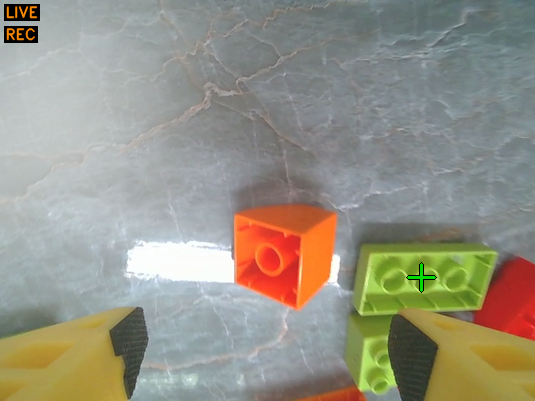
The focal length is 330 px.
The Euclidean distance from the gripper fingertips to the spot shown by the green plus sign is 9.8 cm.
